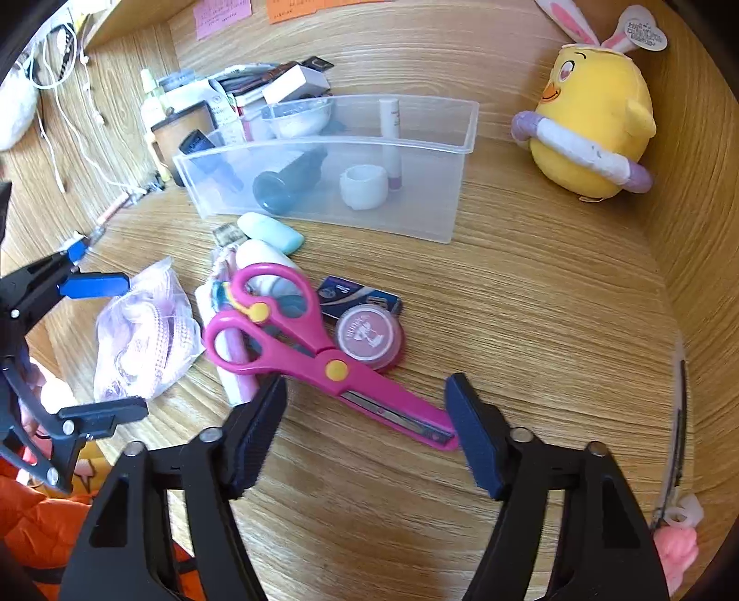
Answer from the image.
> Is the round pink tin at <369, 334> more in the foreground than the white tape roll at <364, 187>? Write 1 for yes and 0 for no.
1
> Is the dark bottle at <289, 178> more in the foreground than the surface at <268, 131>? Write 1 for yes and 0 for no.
1
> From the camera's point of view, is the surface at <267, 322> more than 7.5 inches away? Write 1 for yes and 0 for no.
0
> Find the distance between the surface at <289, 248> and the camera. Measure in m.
Roughly 0.195 meters
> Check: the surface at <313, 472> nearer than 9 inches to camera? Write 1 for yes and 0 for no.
1
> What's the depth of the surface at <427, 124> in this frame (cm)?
Roughly 25.0 centimeters
